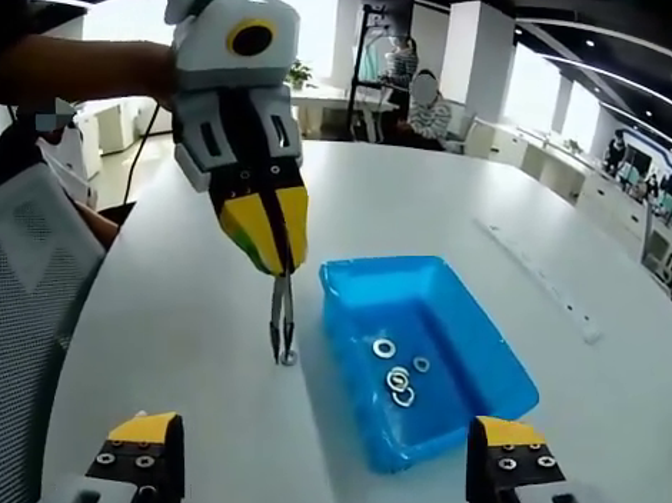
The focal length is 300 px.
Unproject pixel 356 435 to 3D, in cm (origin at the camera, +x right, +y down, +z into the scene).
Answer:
(1.5, 12.5, 17.9)

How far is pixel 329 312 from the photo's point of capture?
23.6cm

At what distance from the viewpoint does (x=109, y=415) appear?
6.00 inches

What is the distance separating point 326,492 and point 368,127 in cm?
244.3

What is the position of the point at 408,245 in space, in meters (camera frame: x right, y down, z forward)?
(0.096, -0.010, 0.395)

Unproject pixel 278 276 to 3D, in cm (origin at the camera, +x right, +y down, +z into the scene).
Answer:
(-3.2, 1.4, 16.7)

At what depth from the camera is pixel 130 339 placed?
214mm

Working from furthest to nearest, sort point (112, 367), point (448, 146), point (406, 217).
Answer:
point (448, 146) > point (406, 217) > point (112, 367)

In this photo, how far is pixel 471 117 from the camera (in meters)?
2.20

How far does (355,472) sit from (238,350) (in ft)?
0.43

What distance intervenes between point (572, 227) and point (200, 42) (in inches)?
32.55

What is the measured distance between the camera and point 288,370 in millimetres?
217

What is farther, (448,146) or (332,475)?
(448,146)

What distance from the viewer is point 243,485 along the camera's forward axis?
13.8 cm

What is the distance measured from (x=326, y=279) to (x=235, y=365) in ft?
0.33

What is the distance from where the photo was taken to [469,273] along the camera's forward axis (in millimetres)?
358

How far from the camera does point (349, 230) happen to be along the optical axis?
0.41m

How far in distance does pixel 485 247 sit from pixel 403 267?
0.736 feet

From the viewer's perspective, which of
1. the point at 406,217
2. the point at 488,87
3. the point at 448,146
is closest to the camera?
the point at 406,217

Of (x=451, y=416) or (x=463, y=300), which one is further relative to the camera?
(x=463, y=300)

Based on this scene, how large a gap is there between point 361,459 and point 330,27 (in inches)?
161.78

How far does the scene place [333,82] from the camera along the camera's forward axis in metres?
3.35
